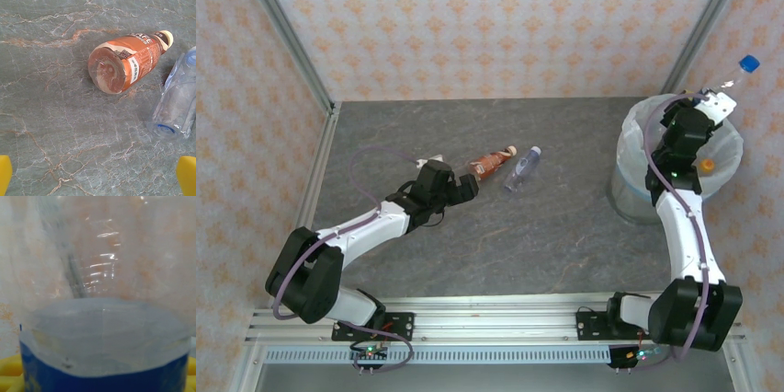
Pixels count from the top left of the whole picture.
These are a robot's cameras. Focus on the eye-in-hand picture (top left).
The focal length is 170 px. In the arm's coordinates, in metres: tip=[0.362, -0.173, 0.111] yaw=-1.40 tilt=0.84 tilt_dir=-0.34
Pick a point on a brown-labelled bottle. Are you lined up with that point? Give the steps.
Brown-labelled bottle: pixel (127, 63)
Going straight down, the gripper lands at: (51, 155)
Gap right in the image ≈ 0.057 m
Gap up in the image ≈ 0.090 m
Image right, in the arm's axes = (cos(yaw), sin(yaw)) = (cos(-1.40), sin(-1.40)) = (0.170, -0.985)
Image up, in the arm's axes = (-sin(yaw), cos(yaw)) = (0.985, 0.170)
Move = gap right * image right + gap up * image up = 0.057 * (0.170, -0.985) + 0.090 * (0.985, 0.170) = (0.098, -0.041) m
Goal = tip + move = (0.362, -0.173) + (0.098, -0.041) = (0.460, -0.214) m
Distance to move = sqrt(0.098^2 + (-0.041)^2) = 0.106 m
Lined up (within 0.02 m)? 0.106 >= 0.02, so no
